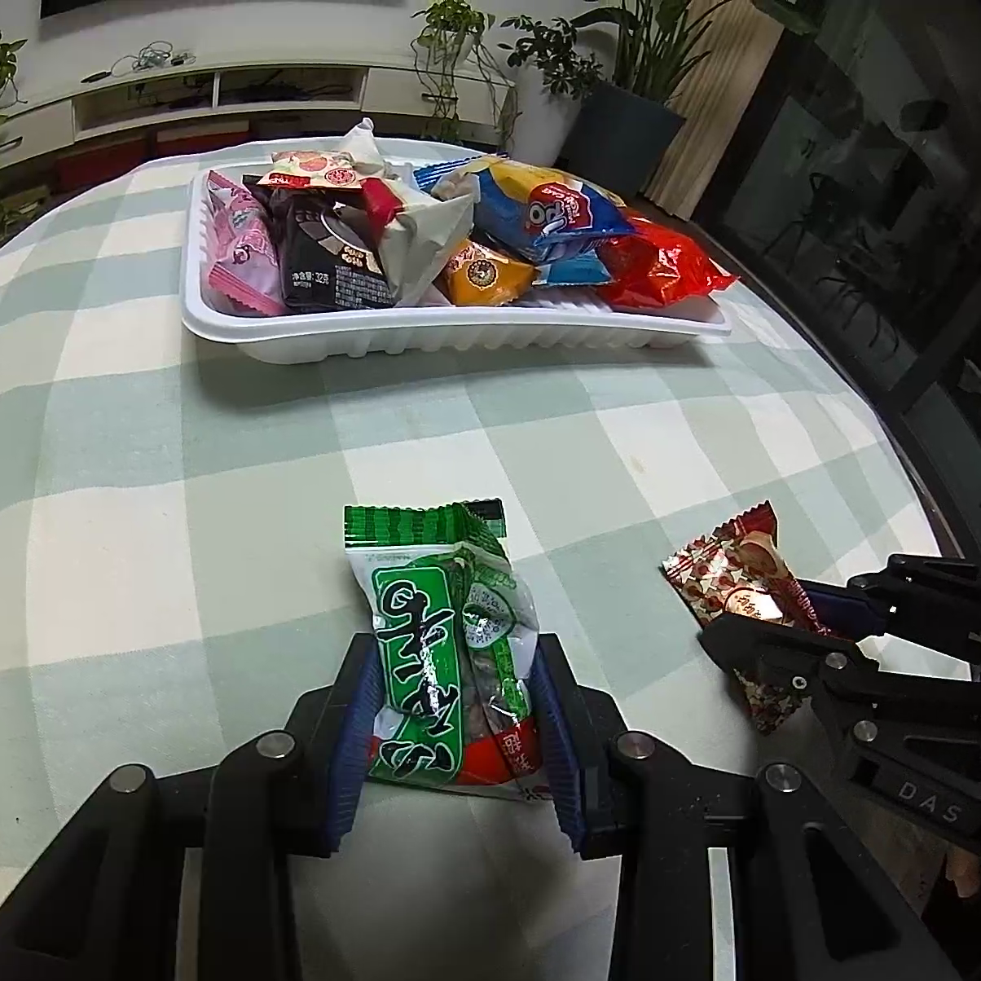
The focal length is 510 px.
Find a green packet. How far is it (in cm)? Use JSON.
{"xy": [453, 612], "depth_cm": 11.5}
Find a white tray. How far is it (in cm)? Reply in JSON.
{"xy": [543, 318], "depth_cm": 18.1}
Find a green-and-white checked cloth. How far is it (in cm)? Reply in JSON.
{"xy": [82, 560], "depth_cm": 11.7}
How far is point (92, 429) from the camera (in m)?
0.139
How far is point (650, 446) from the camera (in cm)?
19.8
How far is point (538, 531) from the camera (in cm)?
16.0
